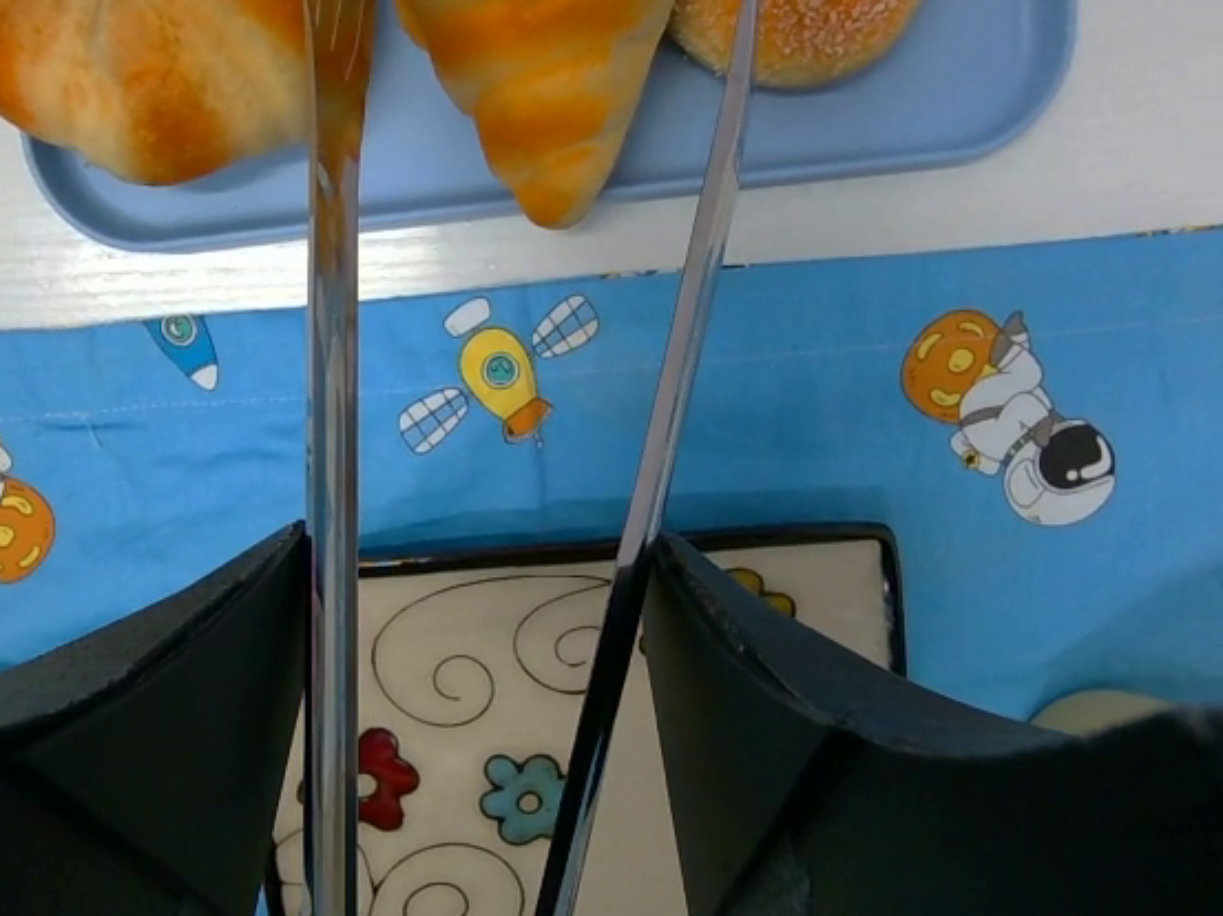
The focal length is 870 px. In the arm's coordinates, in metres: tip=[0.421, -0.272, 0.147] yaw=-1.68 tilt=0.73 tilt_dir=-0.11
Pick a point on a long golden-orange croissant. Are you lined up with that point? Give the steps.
Long golden-orange croissant: at (538, 3)
Going straight down, the gripper lands at: (497, 435)
Error right in the picture: about 0.010 m
Error up in the picture: about 0.111 m
Picture right, in the arm's axes = (cos(yaw), sin(yaw)) = (cos(-1.68), sin(-1.68)) = (-0.109, -0.994)
Picture up, in the arm's axes = (-sin(yaw), cos(yaw)) = (0.994, -0.109)
Move = error right * picture right + error up * picture up = 0.010 * (-0.109, -0.994) + 0.111 * (0.994, -0.109) = (0.109, -0.022) m
Goal = tip + move = (0.421, -0.272) + (0.109, -0.022) = (0.530, -0.294) m
Length of the move = sqrt(0.109^2 + (-0.022)^2) = 0.111 m
Lined up (within 0.02 m)? 0.111 >= 0.02, so no
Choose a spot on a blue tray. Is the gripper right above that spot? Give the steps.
Blue tray: at (980, 63)
Going straight down, the gripper lands at: (497, 435)
Error right in the picture: about 0.143 m
Error up in the picture: about 0.115 m
Picture right, in the arm's axes = (cos(yaw), sin(yaw)) = (cos(-1.68), sin(-1.68)) = (-0.109, -0.994)
Picture up, in the arm's axes = (-sin(yaw), cos(yaw)) = (0.994, -0.109)
Move = error right * picture right + error up * picture up = 0.143 * (-0.109, -0.994) + 0.115 * (0.994, -0.109) = (0.099, -0.155) m
Goal = tip + move = (0.421, -0.272) + (0.099, -0.155) = (0.520, -0.427) m
Length of the move = sqrt(0.099^2 + (-0.155)^2) = 0.184 m
Lined up (within 0.02 m)? 0.184 >= 0.02, so no
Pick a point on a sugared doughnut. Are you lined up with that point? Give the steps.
Sugared doughnut: at (841, 7)
Going straight down, the gripper lands at: (497, 435)
Error right in the picture: about 0.090 m
Error up in the picture: about 0.119 m
Picture right, in the arm's axes = (cos(yaw), sin(yaw)) = (cos(-1.68), sin(-1.68)) = (-0.109, -0.994)
Picture up, in the arm's axes = (-sin(yaw), cos(yaw)) = (0.994, -0.109)
Move = error right * picture right + error up * picture up = 0.090 * (-0.109, -0.994) + 0.119 * (0.994, -0.109) = (0.108, -0.102) m
Goal = tip + move = (0.421, -0.272) + (0.108, -0.102) = (0.529, -0.374) m
Length of the move = sqrt(0.108^2 + (-0.102)^2) = 0.149 m
Lined up (within 0.02 m)? 0.149 >= 0.02, so no
